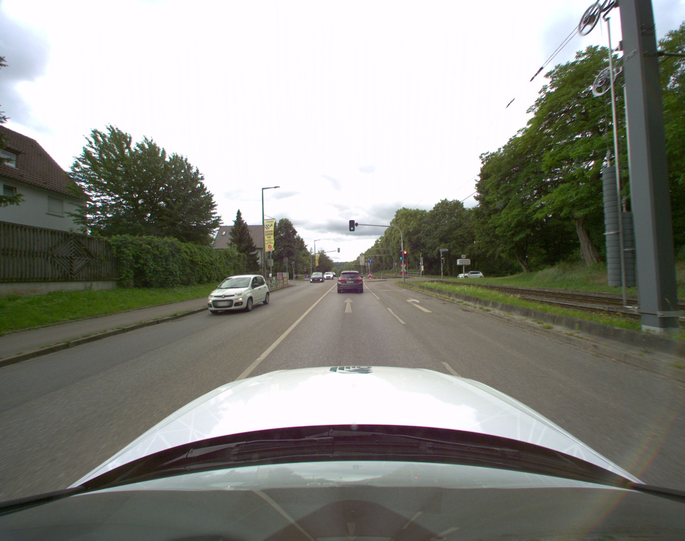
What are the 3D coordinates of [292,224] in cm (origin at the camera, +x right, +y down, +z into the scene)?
(-1081, -868, 5034)

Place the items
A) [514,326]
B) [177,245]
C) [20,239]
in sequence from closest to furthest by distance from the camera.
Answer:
[514,326] < [20,239] < [177,245]

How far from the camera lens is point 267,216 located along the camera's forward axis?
2903 cm

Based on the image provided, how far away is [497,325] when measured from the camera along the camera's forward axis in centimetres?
679

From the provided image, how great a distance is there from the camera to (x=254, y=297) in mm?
11145

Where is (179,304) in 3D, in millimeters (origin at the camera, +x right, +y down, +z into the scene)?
(-8609, 1780, 13172)

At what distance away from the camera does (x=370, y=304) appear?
11.3 metres

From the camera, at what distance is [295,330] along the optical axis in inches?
256

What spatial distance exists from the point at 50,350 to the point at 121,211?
16.5 m

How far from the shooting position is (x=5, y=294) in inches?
340

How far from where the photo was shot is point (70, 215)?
21.3 m

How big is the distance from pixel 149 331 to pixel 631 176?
1244 centimetres

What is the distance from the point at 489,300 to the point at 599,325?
3.96 metres

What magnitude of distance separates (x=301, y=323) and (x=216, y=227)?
1741cm

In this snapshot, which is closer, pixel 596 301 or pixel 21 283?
pixel 21 283

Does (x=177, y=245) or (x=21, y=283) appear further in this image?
(x=177, y=245)

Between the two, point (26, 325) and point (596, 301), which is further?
point (596, 301)

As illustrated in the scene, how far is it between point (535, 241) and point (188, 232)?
35.8 meters

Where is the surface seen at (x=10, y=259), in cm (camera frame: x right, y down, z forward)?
(-1159, -33, 882)

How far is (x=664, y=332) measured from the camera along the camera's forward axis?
469 centimetres

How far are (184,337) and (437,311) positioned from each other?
25.2ft

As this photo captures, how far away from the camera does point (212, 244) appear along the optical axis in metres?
25.4

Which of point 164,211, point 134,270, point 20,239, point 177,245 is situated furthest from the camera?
point 164,211
